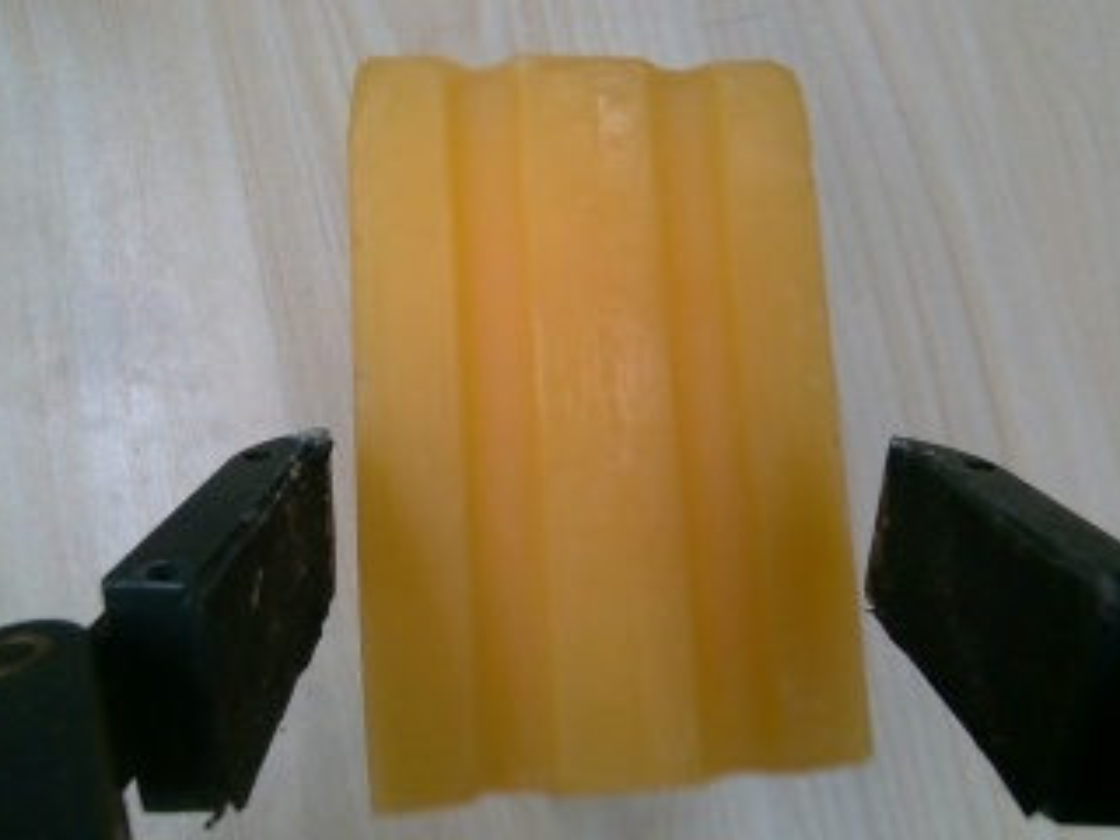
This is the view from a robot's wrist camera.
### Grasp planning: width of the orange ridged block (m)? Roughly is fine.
0.07

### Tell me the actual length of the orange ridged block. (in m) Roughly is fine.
0.10

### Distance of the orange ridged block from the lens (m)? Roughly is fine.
0.10

